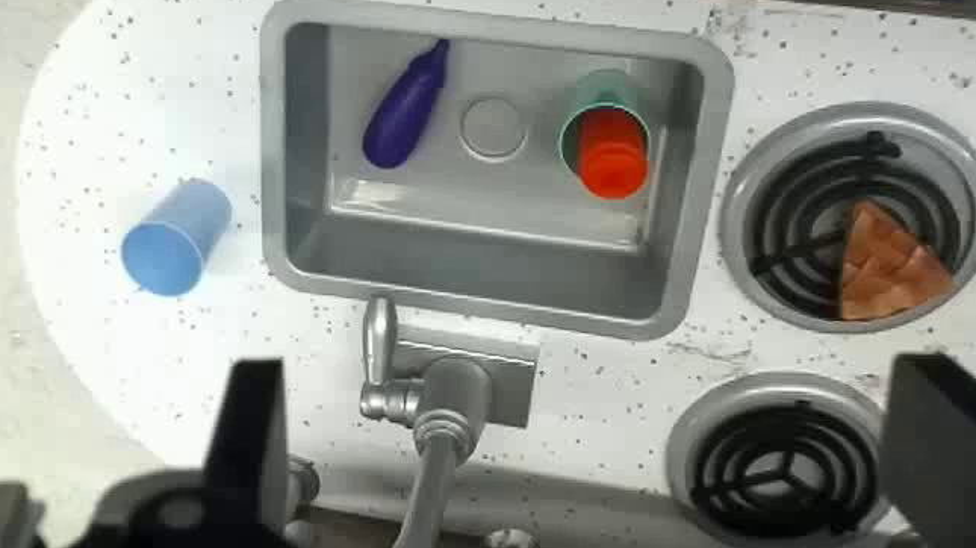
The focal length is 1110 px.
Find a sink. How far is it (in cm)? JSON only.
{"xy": [481, 271], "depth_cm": 68.8}
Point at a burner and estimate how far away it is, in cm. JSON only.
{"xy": [808, 209], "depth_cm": 58.9}
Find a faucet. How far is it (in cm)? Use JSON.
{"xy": [454, 400], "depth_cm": 67.3}
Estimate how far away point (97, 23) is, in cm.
64.0
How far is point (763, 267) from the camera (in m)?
0.61
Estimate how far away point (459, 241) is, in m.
0.71
